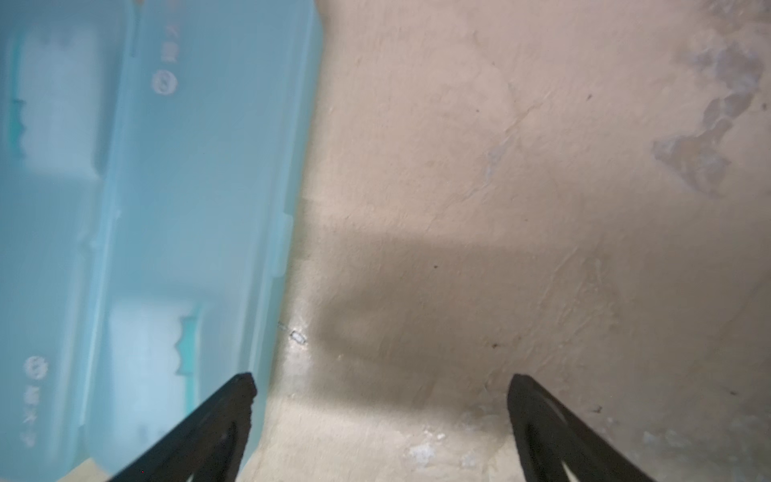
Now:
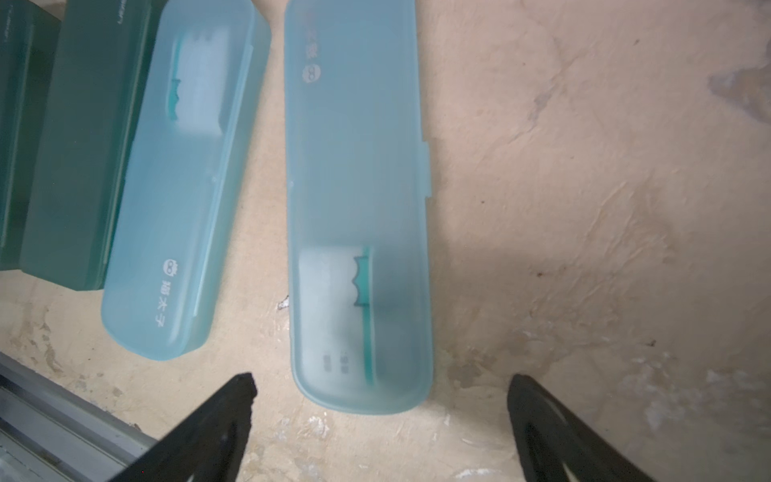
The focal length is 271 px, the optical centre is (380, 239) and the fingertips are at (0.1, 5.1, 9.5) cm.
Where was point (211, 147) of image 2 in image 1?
[84, 196]
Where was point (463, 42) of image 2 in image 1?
[410, 78]
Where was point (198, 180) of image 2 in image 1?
[70, 245]
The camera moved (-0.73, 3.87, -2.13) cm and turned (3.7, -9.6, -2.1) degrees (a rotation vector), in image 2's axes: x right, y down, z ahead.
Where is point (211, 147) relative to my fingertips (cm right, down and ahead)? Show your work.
Same point in image 1: (84, 196)
Lens distortion: small
Corrected for the turn = (84, 196) rotated by (-3.7, 9.6, 2.1) degrees = (172, 210)
Shift in y = 210 - 147 = 63 px
Pixels from centre = 210 - 239 = -29 px
Depth = (focal length · move down - pixels from centre · move ahead) / shift = (271 · 3.87 - (-29) · (-2.13)) / 63 = (1048.77 - 61.77) / 63 = 987 / 63 = 15.7 cm
Right of the camera ≈ -9.9 cm
Down from the camera ≈ -5.0 cm
From the fingertips = (right, down, depth) - fingertips = (-9.9, -5.0, 15.7) - (0.1, 5.1, 9.5) = (-10.0, -10.1, 6.2) cm
Between the fingers? no
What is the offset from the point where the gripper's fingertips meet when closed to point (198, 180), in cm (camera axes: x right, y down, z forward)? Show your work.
Same point in image 1: (70, 245)
Lens distortion: small
Corrected for the turn = (70, 245) rotated by (-3.7, 9.6, 2.1) degrees = (158, 251)
Shift in y = 251 - 180 = 71 px
Pixels from centre = 251 - 239 = 12 px
Depth = (focal length · move down - pixels from centre · move ahead) / shift = (271 · 3.87 - 12 · (-2.13)) / 71 = (1048.77 - (-25.56)) / 71 = 1074.33 / 71 = 15.1 cm
Right of the camera ≈ -10.1 cm
Down from the camera ≈ -3.1 cm
From the fingertips = (right, down, depth) - fingertips = (-10.1, -3.1, 15.1) - (0.1, 5.1, 9.5) = (-10.2, -8.2, 5.6) cm
Between the fingers? no
